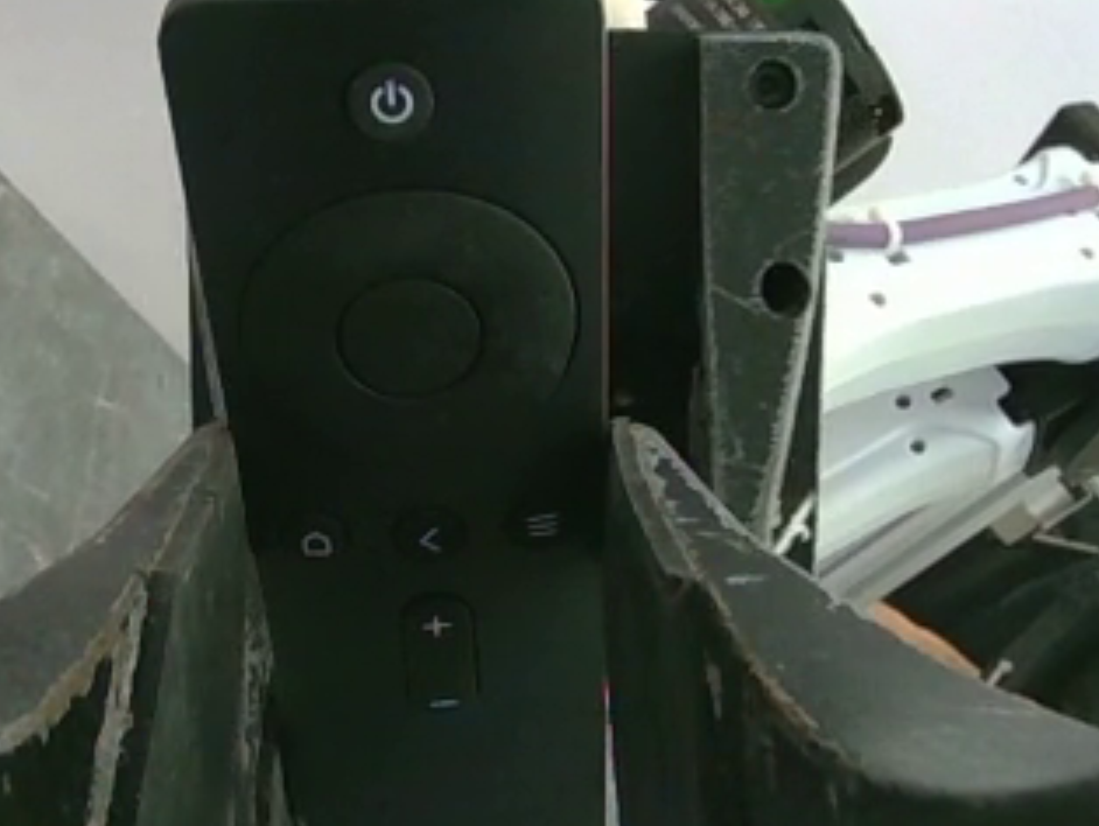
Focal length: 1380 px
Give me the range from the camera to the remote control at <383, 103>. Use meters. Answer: 0.125 m
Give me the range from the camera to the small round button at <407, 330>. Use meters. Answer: 0.137 m
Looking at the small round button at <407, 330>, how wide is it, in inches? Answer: 0.6 in
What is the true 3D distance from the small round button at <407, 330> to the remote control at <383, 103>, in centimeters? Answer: 2.4 cm
